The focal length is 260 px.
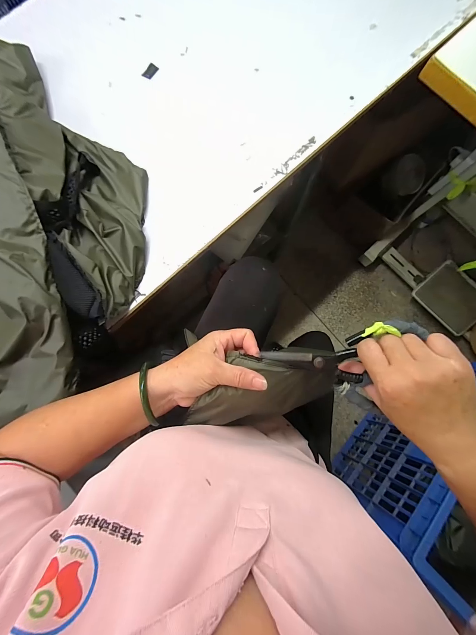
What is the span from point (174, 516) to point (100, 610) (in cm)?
6.2

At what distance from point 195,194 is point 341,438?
1.115m

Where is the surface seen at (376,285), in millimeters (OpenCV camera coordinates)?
(650, -150, 1219)

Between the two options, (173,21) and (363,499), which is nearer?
(173,21)

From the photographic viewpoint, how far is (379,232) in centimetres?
107.2

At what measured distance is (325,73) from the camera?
0.504 meters

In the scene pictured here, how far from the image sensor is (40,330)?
35.3 centimetres

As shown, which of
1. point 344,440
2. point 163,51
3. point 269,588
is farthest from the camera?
point 344,440

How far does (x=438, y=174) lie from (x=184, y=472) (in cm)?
129.1

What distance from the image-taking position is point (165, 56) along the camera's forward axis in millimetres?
507

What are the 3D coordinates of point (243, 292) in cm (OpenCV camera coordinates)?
(1.1, -4.6, 48.5)

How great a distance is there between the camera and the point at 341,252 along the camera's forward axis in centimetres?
116.1

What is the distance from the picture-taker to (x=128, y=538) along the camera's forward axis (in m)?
0.187

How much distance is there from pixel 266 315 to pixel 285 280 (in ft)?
2.611

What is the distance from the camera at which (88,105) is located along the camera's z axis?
1.574ft

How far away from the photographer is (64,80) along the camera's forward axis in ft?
1.580

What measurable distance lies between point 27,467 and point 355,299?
1.250m

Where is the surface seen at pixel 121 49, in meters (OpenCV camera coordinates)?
(-0.222, -0.512, 0.496)

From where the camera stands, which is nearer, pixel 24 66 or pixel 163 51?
pixel 24 66

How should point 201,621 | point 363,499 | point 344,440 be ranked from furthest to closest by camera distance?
point 344,440, point 363,499, point 201,621

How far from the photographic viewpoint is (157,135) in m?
0.482

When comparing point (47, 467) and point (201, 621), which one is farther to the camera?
point (47, 467)

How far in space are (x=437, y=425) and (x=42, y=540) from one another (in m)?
0.325
